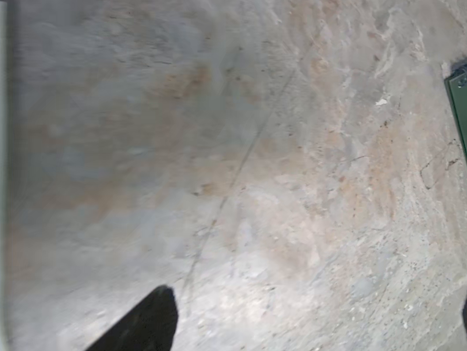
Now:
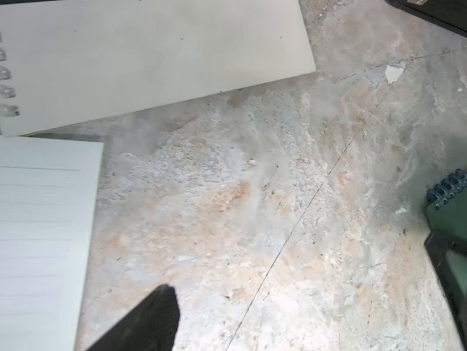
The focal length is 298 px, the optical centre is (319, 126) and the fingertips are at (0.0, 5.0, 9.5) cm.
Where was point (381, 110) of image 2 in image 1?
out of view
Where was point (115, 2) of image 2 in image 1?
out of view
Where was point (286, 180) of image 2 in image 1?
[252, 65]
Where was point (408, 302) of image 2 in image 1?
[393, 194]
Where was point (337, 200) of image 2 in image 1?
[312, 89]
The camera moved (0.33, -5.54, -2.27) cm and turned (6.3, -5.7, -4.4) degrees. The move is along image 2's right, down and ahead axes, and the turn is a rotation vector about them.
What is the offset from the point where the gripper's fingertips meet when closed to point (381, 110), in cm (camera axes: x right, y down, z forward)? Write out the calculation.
Match in image 1: out of view, so can't triangulate
Depth ≈ 25.8 cm
Right of the camera ≈ 5.4 cm
Down from the camera ≈ -1.2 cm
From the fingertips = (right, down, depth) - fingertips = (5.4, -1.2, 25.8) - (0.0, 5.0, 9.5) = (5.4, -6.2, 16.3) cm
Between the fingers? no
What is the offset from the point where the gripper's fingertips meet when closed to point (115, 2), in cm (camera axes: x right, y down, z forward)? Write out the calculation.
Match in image 1: out of view, so can't triangulate
Depth ≈ 18.9 cm
Right of the camera ≈ -12.9 cm
Down from the camera ≈ -7.4 cm
From the fingertips = (right, down, depth) - fingertips = (-12.9, -7.4, 18.9) - (0.0, 5.0, 9.5) = (-12.9, -12.4, 9.4) cm
Between the fingers? no
